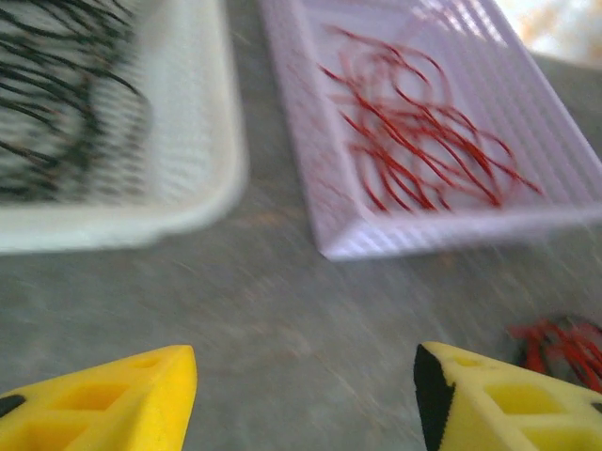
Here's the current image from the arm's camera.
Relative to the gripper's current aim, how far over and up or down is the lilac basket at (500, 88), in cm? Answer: right by 21.3 cm and up by 3.4 cm
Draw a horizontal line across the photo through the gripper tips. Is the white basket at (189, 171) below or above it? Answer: above
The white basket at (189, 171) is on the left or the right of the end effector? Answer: left
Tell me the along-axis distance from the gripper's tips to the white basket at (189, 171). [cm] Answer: approx. 13.0 cm
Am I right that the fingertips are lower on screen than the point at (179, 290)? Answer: yes
